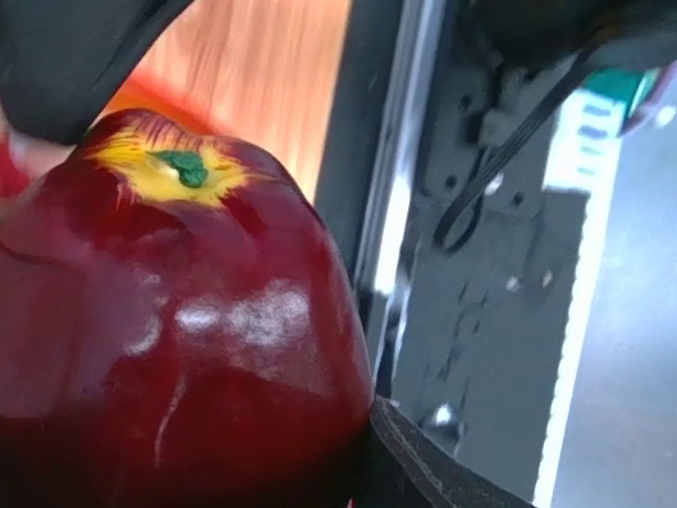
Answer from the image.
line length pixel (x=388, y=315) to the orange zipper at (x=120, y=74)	no orange zipper in this image
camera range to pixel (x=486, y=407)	450 millimeters
